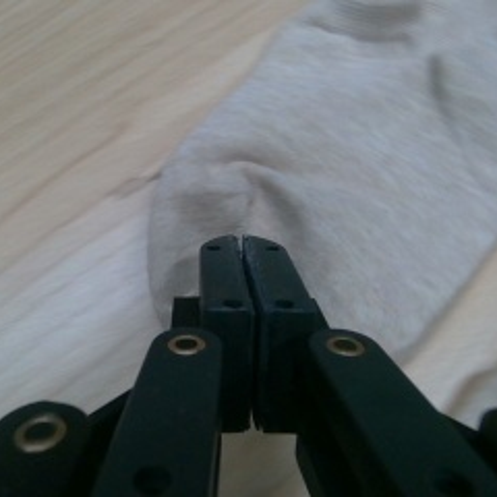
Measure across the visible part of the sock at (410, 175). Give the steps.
Actual size ≈ 8.7 cm
Edge pixels: (265, 54), (494, 245)
Size in the image = √((494 - 265)² + (245 - 54)²) = 298 px
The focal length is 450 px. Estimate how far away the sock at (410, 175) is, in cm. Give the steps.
Depth = focal length · actual size / size in the image = 450 · 8.7 / 298 = 13.1 cm
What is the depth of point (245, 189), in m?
0.108
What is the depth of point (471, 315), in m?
0.110
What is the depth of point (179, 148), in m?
0.133
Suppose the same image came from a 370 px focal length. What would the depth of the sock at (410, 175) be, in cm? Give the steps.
Depth = focal length · actual size / size in the image = 370 · 8.7 / 298 = 10.8 cm
